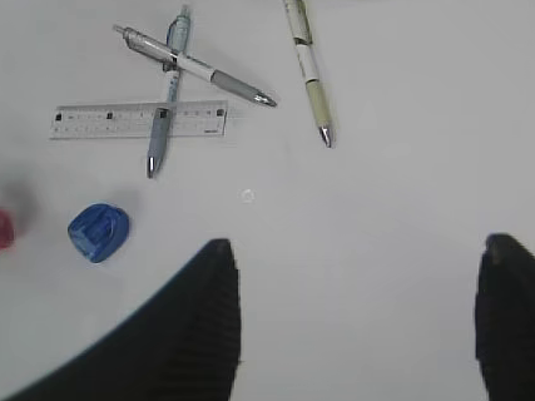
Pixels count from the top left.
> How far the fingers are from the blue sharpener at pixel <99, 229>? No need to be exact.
402 mm.
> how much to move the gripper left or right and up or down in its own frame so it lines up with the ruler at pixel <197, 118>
Left: 120 mm, down: 128 mm.
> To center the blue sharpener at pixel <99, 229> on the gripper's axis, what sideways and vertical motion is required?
Left: 187 mm, down: 193 mm.
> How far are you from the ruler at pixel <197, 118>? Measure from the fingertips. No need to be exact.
399 mm.
